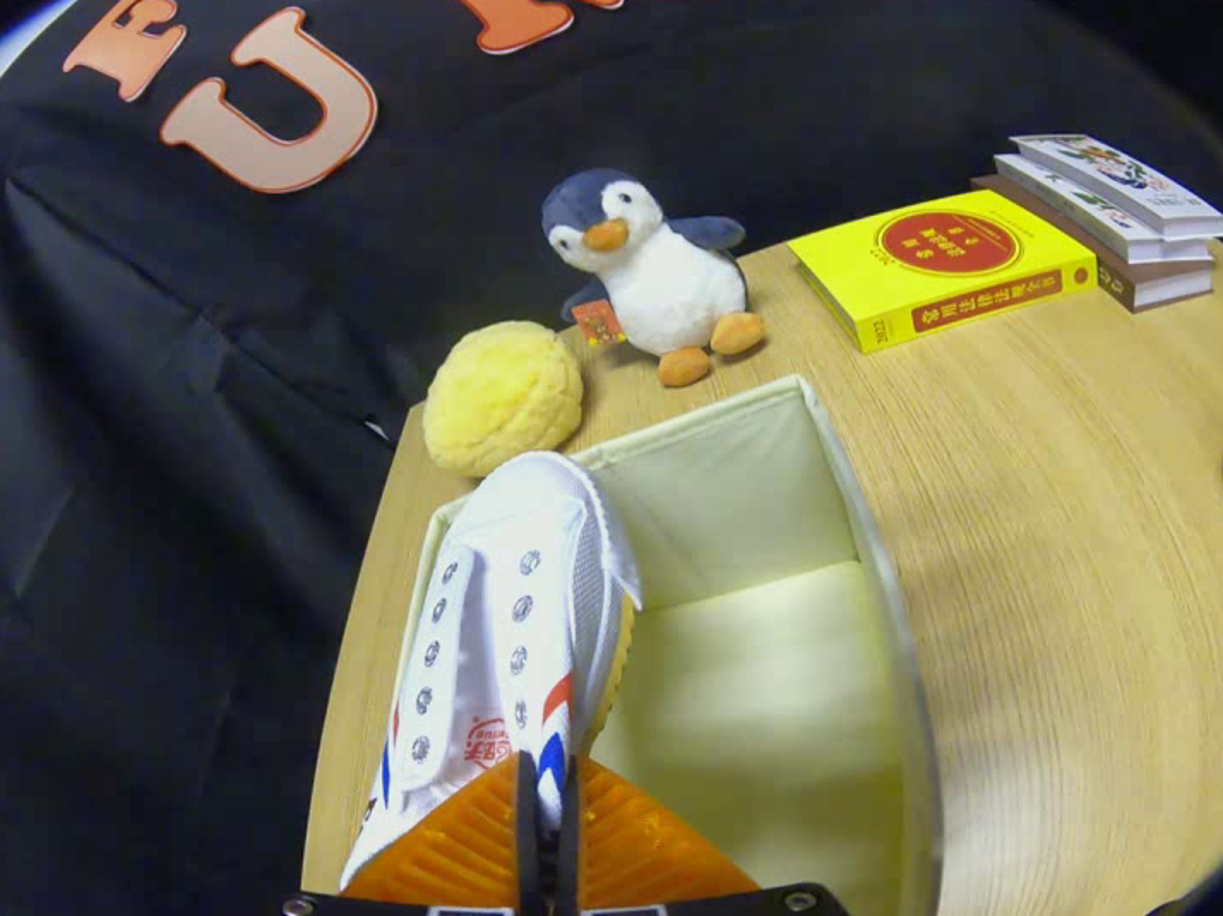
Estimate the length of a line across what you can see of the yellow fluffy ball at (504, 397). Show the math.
Physical size ≈ 14.9 cm
Opposite edges: (422, 415), (583, 380)
Apparent size = √((583 − 422)² + (415 − 380)²) = 165 px
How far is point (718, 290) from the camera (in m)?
0.41
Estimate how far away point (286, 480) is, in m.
0.89
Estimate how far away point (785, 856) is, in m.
0.22
